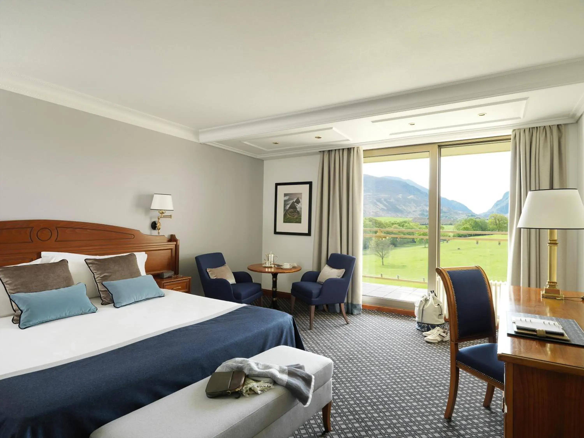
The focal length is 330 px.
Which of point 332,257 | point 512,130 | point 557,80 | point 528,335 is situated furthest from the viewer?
point 332,257

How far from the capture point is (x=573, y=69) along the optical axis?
2656 millimetres

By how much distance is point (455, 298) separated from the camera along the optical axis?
2.36 m

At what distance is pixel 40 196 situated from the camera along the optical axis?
323 cm

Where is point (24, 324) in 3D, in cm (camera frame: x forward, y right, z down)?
(238, -190, 75)

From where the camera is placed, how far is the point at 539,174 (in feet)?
12.6

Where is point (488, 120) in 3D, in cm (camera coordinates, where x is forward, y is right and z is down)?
(378, 222, -111)

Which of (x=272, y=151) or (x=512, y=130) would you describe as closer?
(x=512, y=130)

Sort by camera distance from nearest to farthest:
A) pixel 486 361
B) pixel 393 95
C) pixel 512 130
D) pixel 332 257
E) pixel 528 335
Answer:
1. pixel 528 335
2. pixel 486 361
3. pixel 393 95
4. pixel 512 130
5. pixel 332 257

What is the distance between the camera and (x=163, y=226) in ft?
14.4

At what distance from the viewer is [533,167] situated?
3.88 metres

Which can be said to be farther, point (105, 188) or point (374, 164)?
point (374, 164)

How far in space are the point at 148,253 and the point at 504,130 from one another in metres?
4.61

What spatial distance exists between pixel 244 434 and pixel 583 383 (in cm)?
145

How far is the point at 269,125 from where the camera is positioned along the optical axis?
4.25 metres

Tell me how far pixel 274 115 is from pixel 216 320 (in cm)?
255

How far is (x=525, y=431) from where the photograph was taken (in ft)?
4.64

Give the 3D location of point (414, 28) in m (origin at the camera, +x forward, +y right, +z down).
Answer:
(2.21, 0.81, -1.25)

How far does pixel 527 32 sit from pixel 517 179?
2.23 metres

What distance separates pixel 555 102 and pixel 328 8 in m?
2.56

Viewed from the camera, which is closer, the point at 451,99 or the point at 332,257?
the point at 451,99

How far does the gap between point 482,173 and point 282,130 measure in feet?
9.12

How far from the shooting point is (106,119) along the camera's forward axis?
3758mm
